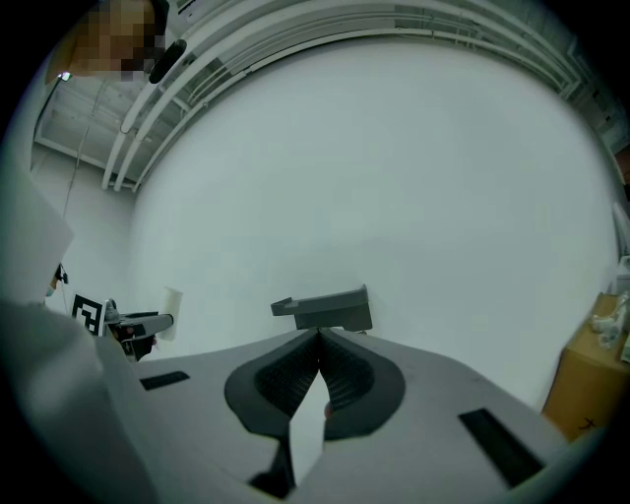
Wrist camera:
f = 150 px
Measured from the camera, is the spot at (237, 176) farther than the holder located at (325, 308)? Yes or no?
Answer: yes
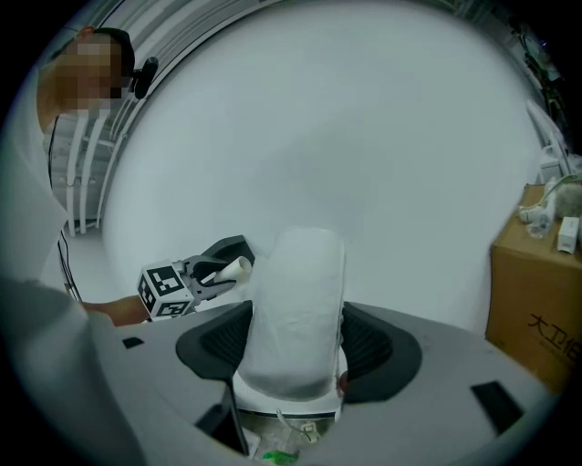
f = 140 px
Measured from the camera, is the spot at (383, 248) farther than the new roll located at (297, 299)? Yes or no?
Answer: yes
